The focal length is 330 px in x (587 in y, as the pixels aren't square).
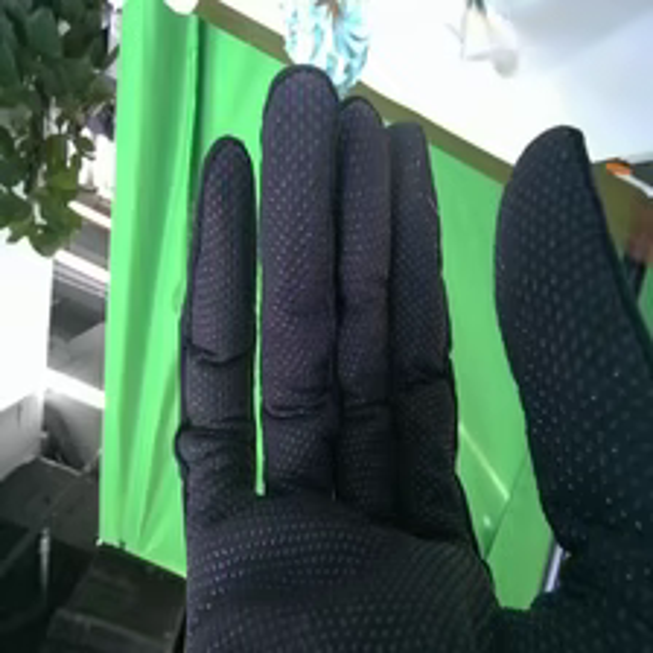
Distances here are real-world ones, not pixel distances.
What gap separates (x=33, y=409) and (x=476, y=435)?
12.122 ft

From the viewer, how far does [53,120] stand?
7.628 ft

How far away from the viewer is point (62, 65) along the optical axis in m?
2.086

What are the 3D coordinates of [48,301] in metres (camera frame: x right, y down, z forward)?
(-2.567, -0.116, 2.976)

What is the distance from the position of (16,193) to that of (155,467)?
78.11 inches

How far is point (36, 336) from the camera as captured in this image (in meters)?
2.913

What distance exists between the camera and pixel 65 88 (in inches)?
84.91

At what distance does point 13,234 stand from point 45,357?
3.606 ft

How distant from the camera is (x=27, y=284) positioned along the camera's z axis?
2718 millimetres

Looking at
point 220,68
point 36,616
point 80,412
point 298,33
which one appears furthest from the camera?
point 80,412

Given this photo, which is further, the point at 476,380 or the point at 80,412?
the point at 80,412

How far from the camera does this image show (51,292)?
2981 millimetres

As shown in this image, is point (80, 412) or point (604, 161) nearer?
point (604, 161)

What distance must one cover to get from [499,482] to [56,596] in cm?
271.1

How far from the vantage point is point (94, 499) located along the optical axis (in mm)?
2693

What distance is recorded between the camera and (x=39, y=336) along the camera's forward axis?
2939 mm

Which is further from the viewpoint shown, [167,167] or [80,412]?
[80,412]

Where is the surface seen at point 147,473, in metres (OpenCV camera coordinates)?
(-0.685, 0.316, 1.230)

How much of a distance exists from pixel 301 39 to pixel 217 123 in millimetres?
1067

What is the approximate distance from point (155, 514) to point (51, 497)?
2.140 m

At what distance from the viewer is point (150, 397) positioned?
1.207 meters

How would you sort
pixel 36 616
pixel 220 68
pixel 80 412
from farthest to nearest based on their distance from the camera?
pixel 80 412 → pixel 36 616 → pixel 220 68

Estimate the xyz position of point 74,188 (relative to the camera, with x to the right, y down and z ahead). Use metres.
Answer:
(-1.837, -0.552, 2.349)
